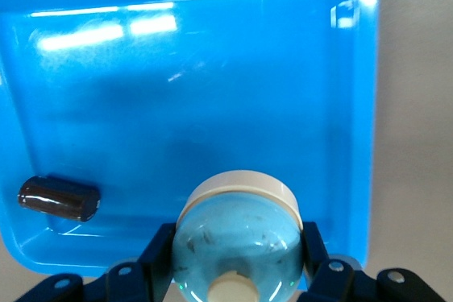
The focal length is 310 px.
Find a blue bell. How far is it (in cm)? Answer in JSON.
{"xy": [238, 242], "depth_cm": 12.0}
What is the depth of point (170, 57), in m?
0.249
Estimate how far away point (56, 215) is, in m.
0.284
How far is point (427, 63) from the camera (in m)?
0.227
